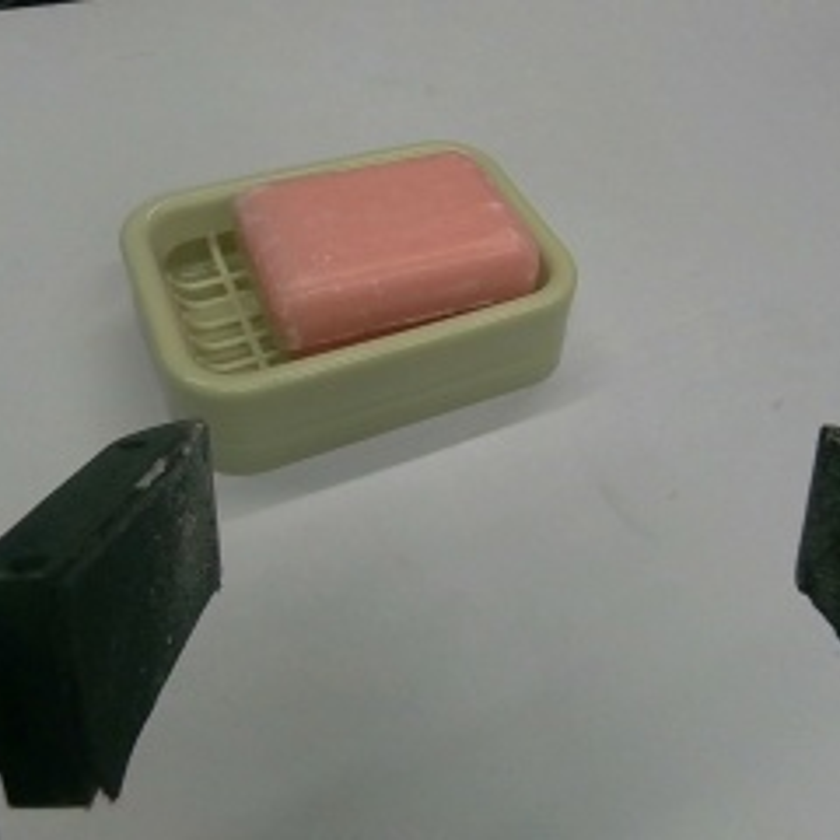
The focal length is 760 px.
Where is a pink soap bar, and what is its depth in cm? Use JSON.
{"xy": [390, 246], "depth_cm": 20.6}
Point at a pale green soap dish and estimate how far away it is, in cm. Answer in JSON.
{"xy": [288, 407], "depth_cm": 19.8}
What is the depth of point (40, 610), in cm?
6.3
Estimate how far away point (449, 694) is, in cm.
18.0
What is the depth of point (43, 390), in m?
0.22
